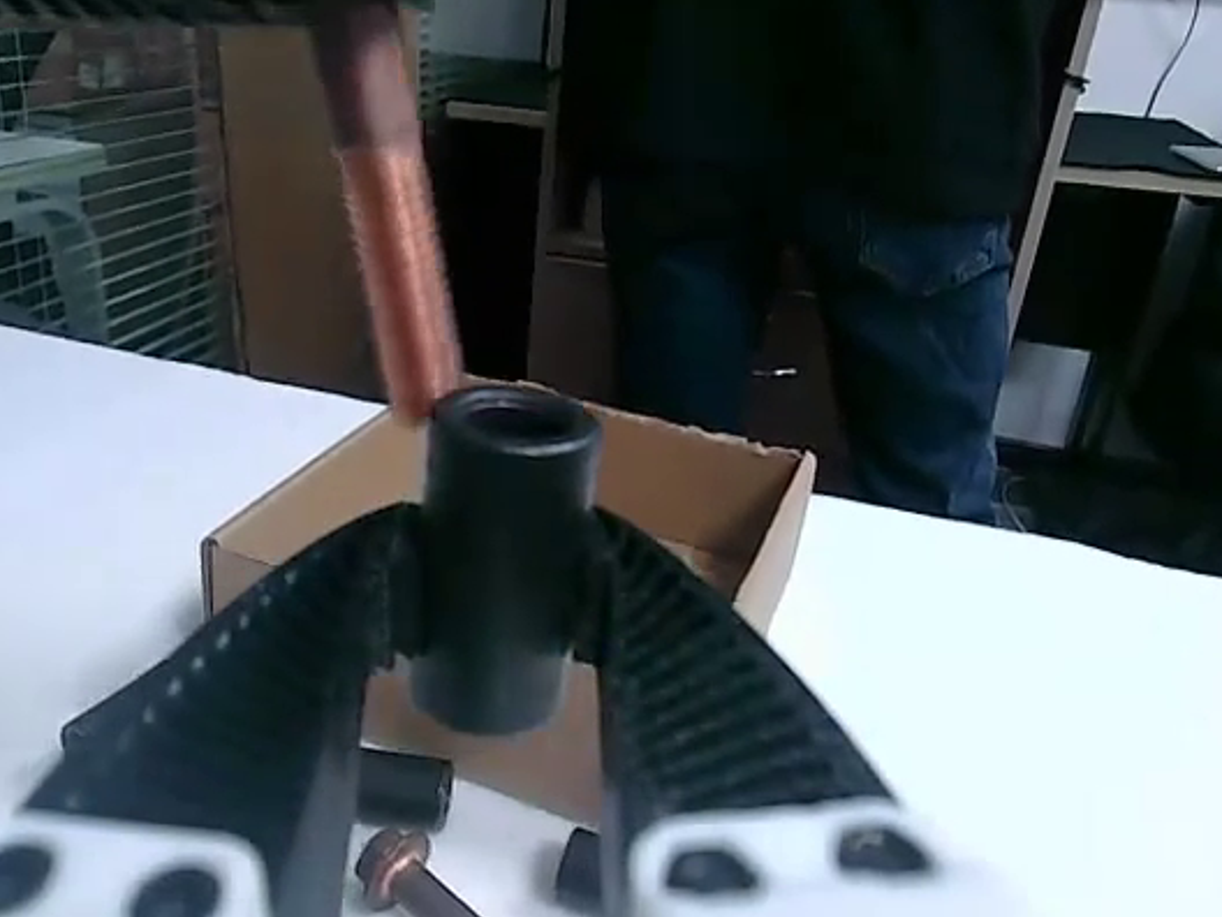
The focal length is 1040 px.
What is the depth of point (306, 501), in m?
0.375
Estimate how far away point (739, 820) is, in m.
0.081
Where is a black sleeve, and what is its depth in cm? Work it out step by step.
Location: (510, 519)
Endpoints: (491, 734), (522, 385)
Apparent span = √((522 - 491)² + (734 - 385)²) = 350 px
Physical span ≈ 4.4 cm
Distance = focal length × physical span / apparent span = 1040 × 4.4 / 350 = 13.1 cm
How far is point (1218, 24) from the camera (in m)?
1.883
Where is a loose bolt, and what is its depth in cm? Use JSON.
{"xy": [396, 874], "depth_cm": 27.2}
